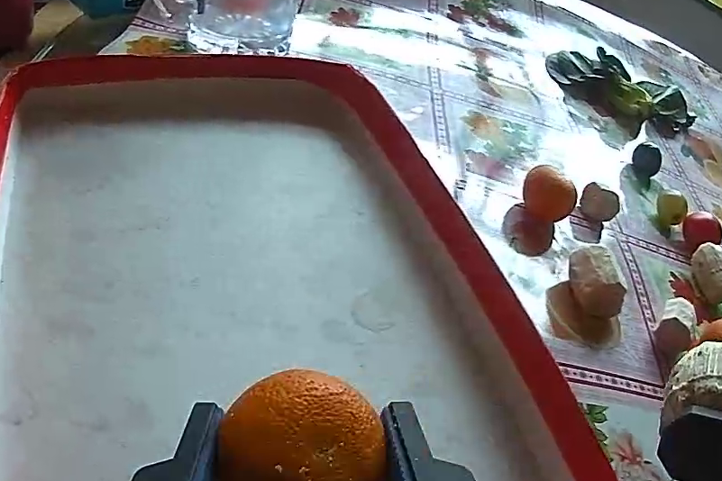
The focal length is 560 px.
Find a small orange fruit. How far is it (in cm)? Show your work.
Location: (300, 441)
Opposite edges: (218, 452), (385, 452)
Size in the image = 385 - 218 = 167 px
Real size ≈ 3.3 cm
Distance from the camera = focal length * real size / size in the image = 560 * 3.3 / 167 = 11.1 cm
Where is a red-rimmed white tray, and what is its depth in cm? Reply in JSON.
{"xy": [175, 231], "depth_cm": 24.2}
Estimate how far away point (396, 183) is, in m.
0.286
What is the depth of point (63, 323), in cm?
19.8
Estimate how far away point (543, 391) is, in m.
0.195
